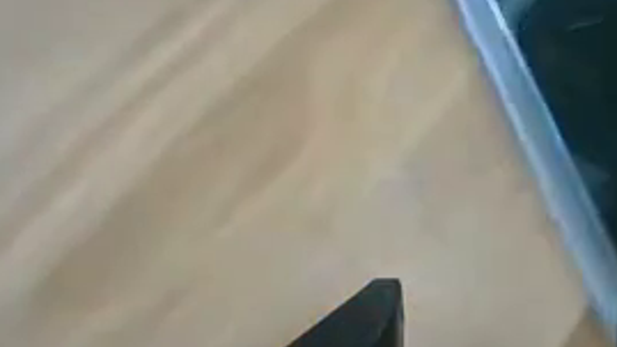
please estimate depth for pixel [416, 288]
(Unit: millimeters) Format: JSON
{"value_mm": 127}

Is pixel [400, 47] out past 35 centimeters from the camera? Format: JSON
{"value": false}

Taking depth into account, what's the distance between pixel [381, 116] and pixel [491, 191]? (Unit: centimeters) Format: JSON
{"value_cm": 2.5}

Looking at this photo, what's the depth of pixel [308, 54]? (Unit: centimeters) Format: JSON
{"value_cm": 13.7}

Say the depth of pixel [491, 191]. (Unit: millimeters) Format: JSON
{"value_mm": 136}

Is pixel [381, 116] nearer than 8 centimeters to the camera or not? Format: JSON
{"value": false}

